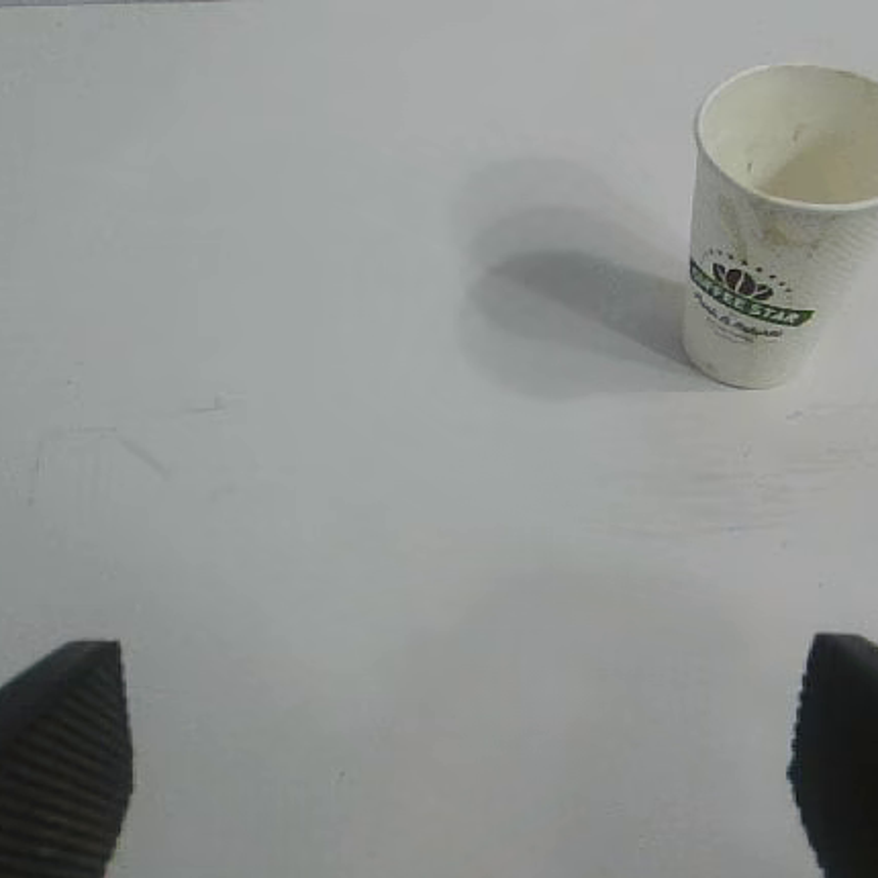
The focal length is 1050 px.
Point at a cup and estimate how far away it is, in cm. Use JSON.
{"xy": [811, 152], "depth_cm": 42.4}
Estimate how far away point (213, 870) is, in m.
0.346
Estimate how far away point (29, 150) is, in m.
0.564
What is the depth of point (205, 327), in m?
0.490
